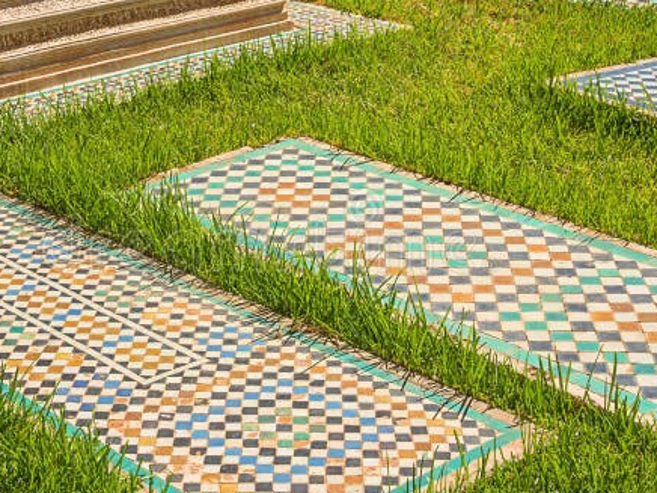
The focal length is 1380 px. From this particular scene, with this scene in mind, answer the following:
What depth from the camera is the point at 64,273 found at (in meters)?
4.19

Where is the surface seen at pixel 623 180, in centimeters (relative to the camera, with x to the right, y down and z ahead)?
(104, -24, 493)

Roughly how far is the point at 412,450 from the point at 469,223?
4.69 ft

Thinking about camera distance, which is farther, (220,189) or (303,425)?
(220,189)

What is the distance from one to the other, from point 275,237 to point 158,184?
67 centimetres

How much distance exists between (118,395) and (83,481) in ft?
1.87

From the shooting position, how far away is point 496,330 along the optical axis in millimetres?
3798

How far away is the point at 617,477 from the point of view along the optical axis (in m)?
2.97

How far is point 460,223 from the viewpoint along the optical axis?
4522mm

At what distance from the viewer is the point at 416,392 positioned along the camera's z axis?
11.5 feet

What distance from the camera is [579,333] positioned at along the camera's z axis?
3778 mm

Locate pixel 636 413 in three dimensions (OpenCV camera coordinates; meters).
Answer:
(0.73, 0.40, 3.31)

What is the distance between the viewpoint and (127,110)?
5.59 metres

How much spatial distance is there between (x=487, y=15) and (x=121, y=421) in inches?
180

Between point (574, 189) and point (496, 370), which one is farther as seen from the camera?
point (574, 189)

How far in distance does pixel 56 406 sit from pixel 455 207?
176cm

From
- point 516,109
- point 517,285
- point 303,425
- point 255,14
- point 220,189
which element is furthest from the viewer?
point 255,14

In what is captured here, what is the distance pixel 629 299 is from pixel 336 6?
13.1 ft

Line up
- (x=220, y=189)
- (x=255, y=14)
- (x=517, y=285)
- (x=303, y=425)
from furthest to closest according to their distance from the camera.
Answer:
(x=255, y=14), (x=220, y=189), (x=517, y=285), (x=303, y=425)

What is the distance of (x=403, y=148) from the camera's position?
5.14m

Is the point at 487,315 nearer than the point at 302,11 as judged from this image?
Yes

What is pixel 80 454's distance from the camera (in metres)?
3.01

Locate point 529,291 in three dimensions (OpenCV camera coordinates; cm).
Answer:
(58, 13, 403)
